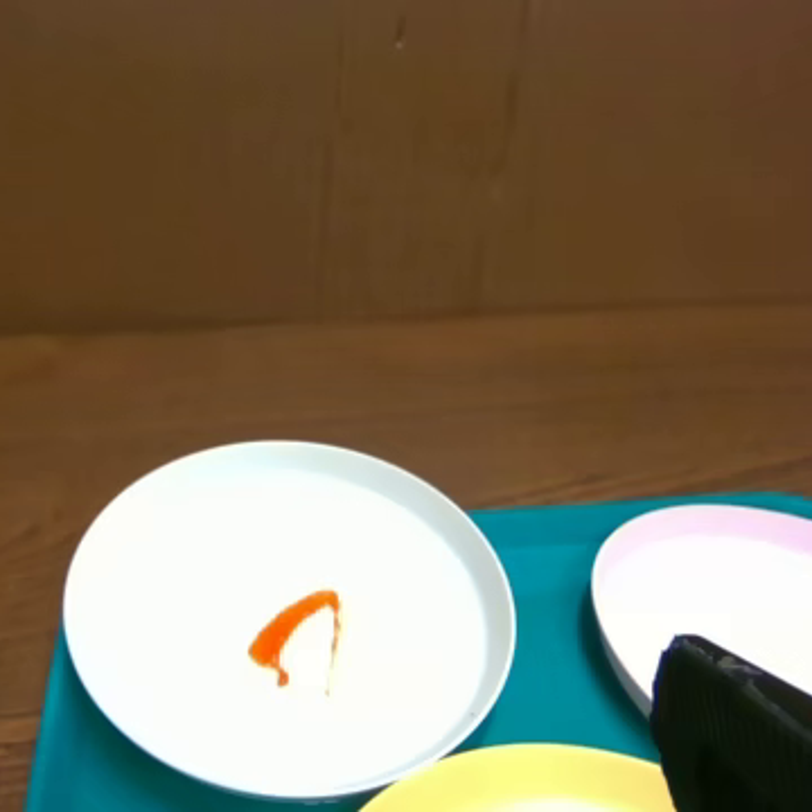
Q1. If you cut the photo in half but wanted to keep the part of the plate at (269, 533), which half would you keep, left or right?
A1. Left

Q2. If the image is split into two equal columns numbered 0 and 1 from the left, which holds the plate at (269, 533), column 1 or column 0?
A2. Column 0

